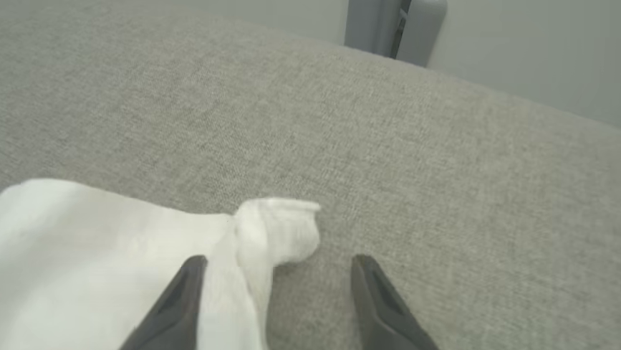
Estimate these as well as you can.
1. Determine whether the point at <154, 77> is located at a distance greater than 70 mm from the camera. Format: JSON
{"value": true}
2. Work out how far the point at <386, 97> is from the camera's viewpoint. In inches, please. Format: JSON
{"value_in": 6.0}
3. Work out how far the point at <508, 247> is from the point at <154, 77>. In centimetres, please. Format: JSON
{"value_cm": 15.0}
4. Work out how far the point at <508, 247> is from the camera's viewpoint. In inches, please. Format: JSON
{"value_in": 4.3}
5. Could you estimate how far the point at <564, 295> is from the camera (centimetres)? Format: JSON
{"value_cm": 10.1}
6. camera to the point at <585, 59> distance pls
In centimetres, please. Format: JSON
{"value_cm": 40.5}
